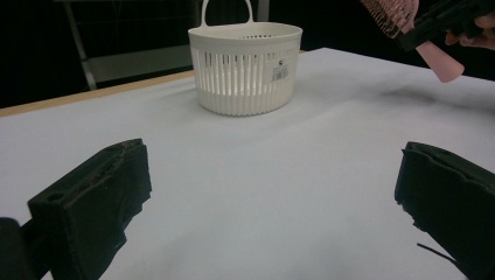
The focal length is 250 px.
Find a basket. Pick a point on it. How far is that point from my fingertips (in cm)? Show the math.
Where the fingertips would meet: pixel (269, 157), depth ≈ 11.4 cm
Basket: pixel (245, 67), depth ≈ 30.4 cm
Forward = object depth - fingertip depth = 30.4 - 11.4 = 19.0 cm
Right of the fingertips ≈ -1.2 cm
Down from the fingertips ≈ -9.5 cm
Total distance = √(forward² + right² + down²) = √(19.0² + (-1.2)² + (-9.5)²) = 21.3 cm
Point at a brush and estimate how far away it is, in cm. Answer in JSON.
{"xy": [408, 22], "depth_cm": 32.9}
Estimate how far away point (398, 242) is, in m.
0.18
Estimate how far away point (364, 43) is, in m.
1.10
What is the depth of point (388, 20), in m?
0.34
